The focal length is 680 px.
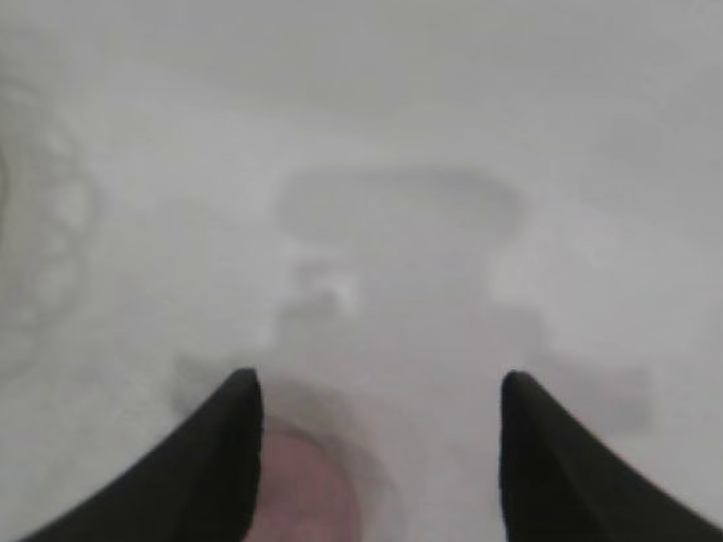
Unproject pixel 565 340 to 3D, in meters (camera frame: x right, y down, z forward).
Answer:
(0.076, 0.026, 0.252)

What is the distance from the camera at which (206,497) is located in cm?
9.0

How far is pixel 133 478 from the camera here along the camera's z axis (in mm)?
87

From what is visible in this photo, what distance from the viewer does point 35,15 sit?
27.1 cm

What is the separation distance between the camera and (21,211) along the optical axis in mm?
269

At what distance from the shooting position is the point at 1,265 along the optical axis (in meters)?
0.269

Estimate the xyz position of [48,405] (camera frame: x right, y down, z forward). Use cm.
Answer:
(-11.8, 5.1, 26.6)

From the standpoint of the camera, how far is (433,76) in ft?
0.849

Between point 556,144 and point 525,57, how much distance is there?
0.035 m

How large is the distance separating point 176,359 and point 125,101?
0.102 metres

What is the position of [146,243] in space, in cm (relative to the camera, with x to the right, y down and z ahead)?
(-8.2, -1.1, 26.5)

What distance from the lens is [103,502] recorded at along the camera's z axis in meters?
0.081

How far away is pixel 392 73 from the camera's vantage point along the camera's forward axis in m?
0.260

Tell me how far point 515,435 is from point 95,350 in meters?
0.199

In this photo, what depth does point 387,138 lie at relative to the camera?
25.9cm

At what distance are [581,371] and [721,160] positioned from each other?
9.4cm

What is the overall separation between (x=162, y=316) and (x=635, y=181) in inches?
7.31

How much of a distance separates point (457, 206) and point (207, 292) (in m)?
0.101
